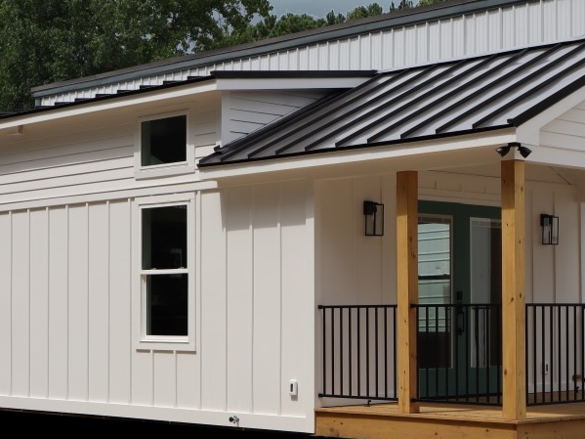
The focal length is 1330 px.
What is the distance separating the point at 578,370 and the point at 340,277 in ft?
12.6

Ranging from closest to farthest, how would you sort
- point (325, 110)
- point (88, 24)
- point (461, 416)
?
point (461, 416) < point (325, 110) < point (88, 24)

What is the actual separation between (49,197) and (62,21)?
30.7m

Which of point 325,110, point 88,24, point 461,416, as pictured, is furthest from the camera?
point 88,24

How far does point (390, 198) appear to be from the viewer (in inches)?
525

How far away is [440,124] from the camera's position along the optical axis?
11.4m

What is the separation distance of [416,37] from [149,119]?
9.41 m

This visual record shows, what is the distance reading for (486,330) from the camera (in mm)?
14331

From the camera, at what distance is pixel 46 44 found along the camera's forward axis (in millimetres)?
44570

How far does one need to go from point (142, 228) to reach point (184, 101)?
150 cm

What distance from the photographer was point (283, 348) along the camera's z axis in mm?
12634

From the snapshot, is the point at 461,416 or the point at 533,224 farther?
the point at 533,224

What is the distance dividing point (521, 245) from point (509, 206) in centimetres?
34

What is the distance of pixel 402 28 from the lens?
2282 cm

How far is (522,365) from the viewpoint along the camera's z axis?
10966 mm

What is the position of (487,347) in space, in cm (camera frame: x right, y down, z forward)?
(199, 130, 1351)

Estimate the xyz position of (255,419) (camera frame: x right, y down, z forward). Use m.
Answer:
(-0.36, 1.95, 12.88)

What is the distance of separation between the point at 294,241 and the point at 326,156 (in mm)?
1056

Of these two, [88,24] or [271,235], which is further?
[88,24]

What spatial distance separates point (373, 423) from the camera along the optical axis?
11.8 meters

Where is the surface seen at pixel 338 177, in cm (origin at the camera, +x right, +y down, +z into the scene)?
(42, -39, 1237)

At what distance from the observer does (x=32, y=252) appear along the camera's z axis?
15.6 meters

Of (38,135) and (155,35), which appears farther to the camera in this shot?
(155,35)
